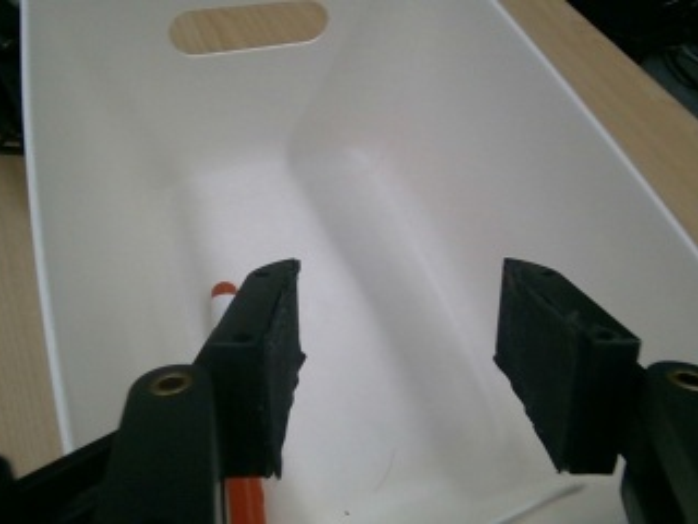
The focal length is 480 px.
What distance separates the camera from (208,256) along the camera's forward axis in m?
0.28

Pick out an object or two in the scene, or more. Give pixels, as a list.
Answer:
- red-tipped marker [223, 295]

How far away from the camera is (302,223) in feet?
1.00

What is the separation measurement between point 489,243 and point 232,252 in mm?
150

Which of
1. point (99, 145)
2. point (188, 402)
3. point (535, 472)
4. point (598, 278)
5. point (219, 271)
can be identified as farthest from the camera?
point (219, 271)

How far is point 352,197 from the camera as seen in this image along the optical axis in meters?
0.32

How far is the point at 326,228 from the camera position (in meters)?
0.30

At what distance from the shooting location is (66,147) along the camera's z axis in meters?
0.17

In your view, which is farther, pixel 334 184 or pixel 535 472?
pixel 334 184

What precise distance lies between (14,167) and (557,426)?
349mm

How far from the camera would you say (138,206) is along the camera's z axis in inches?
10.59

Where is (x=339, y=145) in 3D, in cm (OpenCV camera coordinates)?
(-0.6, -8.0, 32.7)

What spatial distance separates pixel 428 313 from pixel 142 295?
158 mm

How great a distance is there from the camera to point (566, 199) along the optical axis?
0.19m

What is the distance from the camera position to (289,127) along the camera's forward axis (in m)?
0.31

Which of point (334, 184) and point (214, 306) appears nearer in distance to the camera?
point (214, 306)

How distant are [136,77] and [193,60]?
3.0cm

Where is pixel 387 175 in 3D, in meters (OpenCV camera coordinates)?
(0.026, -0.059, 0.325)
